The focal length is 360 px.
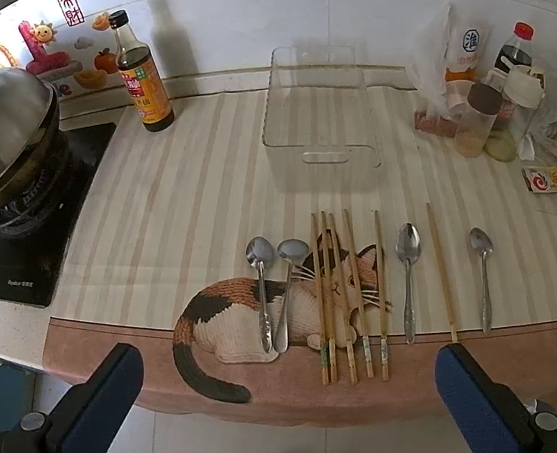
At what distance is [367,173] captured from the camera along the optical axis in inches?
17.98

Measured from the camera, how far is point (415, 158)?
0.52m

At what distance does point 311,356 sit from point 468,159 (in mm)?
400

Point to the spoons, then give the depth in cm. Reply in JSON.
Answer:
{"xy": [407, 280], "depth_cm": 42.1}

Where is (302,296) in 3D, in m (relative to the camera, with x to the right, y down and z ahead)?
(0.029, 0.085, 0.426)

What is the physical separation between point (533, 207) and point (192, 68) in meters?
0.65

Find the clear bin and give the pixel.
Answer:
(322, 120)

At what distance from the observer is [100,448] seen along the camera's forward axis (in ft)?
0.24

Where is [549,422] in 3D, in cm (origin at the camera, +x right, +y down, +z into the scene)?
(6.6, 4.7, 5.8)

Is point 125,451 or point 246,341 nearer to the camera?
point 246,341

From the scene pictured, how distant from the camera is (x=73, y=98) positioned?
0.66 m

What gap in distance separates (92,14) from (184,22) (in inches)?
6.98

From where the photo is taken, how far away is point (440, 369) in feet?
0.33

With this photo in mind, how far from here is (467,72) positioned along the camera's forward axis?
0.50 metres

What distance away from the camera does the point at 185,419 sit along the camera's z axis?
1024 mm

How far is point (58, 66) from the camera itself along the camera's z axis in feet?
1.91

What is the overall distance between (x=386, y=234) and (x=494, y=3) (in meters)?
0.45

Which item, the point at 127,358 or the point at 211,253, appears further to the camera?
the point at 211,253

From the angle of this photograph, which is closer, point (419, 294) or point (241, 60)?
point (419, 294)
